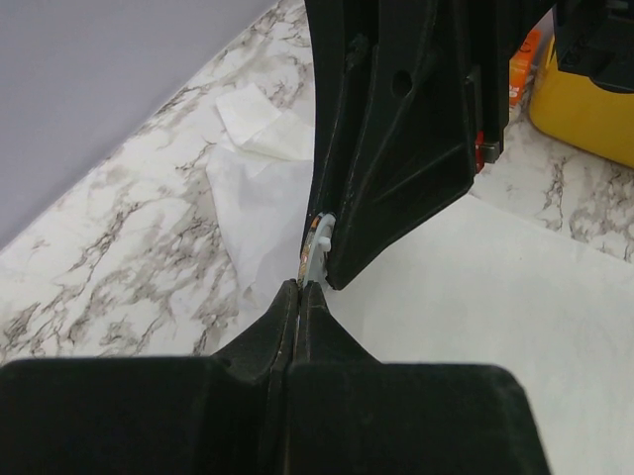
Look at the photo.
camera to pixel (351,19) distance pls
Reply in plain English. From the lens, pixel (351,19) is about 5.7 inches away.
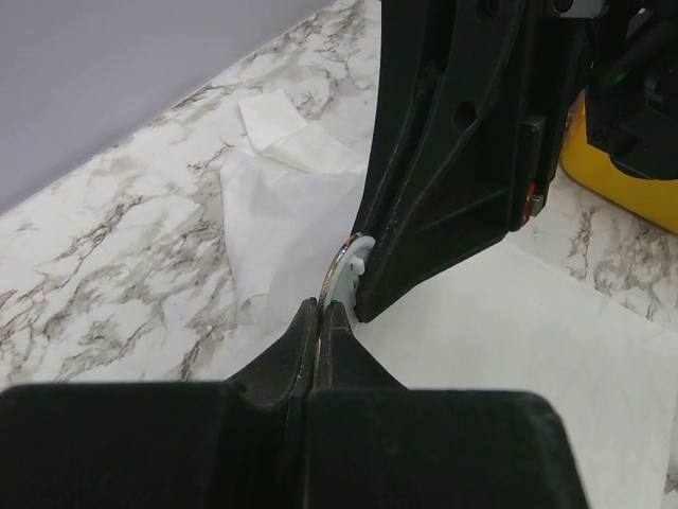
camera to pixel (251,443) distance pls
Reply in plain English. From the lens, pixel (251,443) is about 1.8 inches away.
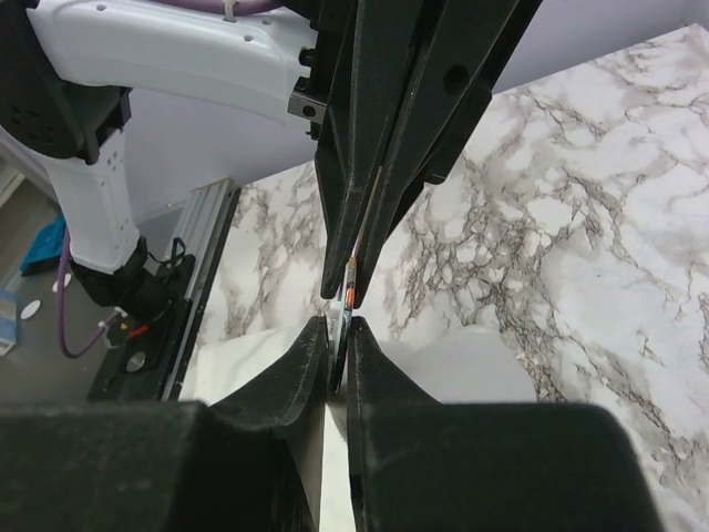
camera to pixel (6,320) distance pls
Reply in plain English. From the lens, pixel (6,320) is about 30.3 inches away.
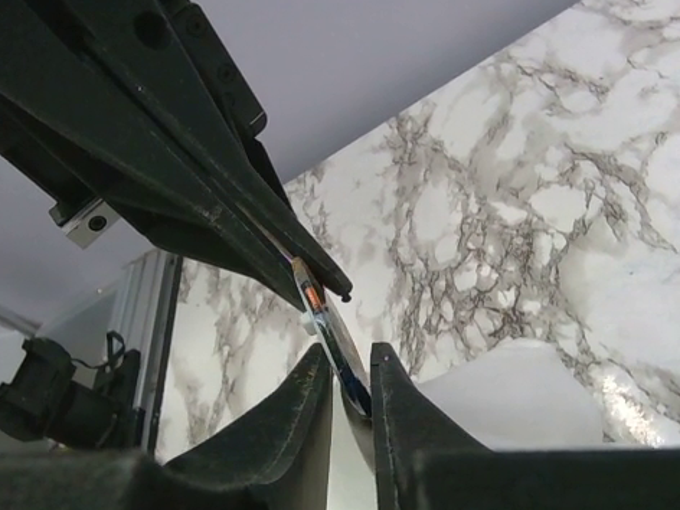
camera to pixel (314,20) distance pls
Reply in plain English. From the lens, pixel (314,20) is about 25.2 inches away.
